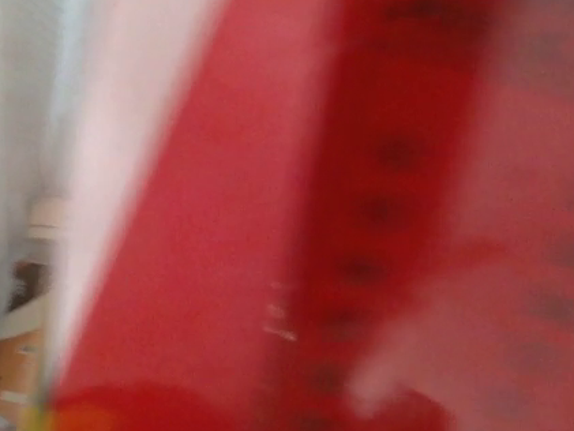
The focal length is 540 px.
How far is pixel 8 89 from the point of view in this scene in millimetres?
158

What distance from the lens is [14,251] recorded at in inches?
7.99

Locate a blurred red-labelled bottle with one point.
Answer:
[344,247]

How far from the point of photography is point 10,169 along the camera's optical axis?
179 millimetres

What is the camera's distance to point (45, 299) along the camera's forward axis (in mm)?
204

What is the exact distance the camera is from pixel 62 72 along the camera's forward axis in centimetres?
17.3

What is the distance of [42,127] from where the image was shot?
0.597 feet

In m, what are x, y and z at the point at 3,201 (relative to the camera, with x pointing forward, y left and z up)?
(0.183, 0.102, 0.005)

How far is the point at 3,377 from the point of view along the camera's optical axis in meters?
0.194

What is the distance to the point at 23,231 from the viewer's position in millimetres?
205

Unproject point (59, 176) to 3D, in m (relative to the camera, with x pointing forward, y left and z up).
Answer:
(0.209, 0.092, 0.016)
